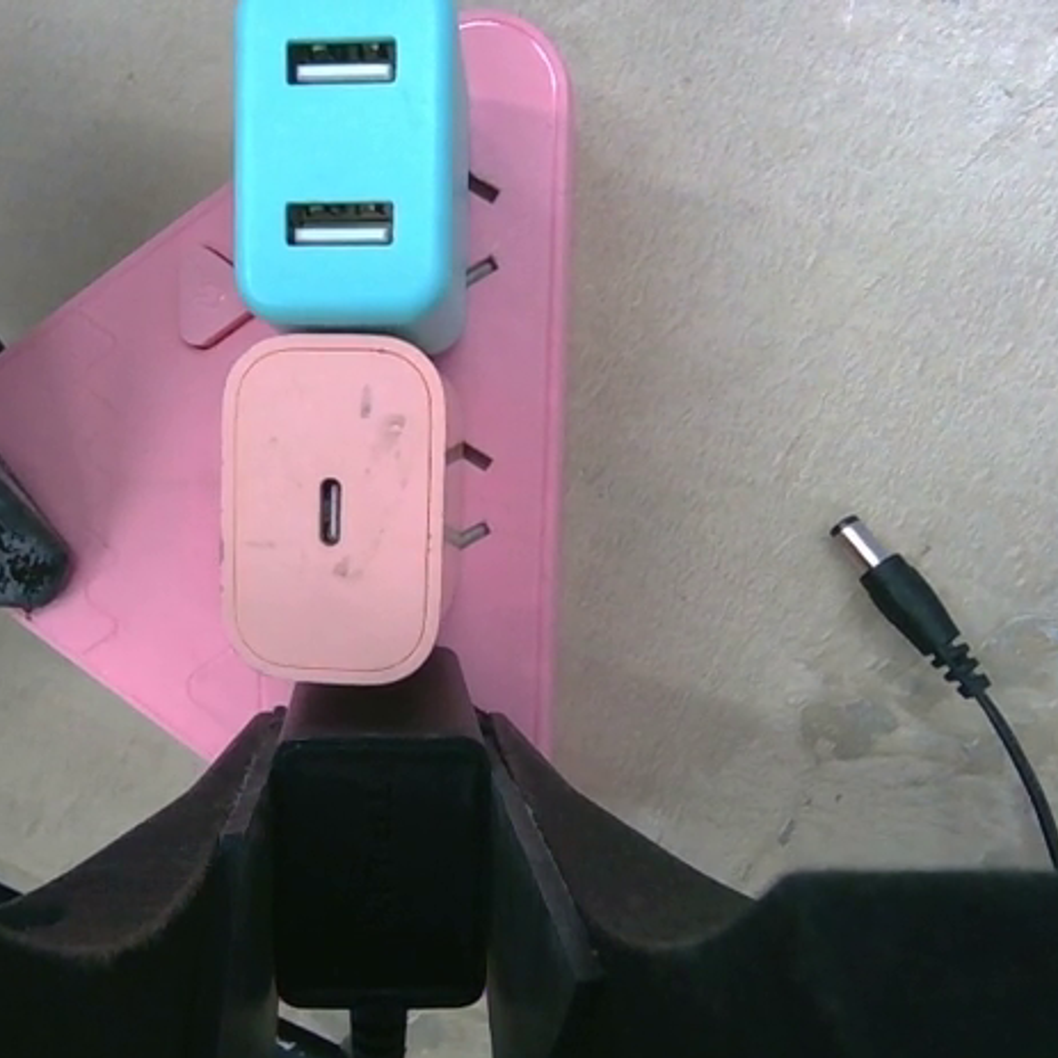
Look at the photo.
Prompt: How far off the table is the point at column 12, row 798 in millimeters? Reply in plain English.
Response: Measured up from the table, the point at column 12, row 798 is at 0 mm.

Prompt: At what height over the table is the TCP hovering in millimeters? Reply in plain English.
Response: The tool tip's height over the table is 51 mm.

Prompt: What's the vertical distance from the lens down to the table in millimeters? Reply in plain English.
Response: The camera is 189 mm above the table.

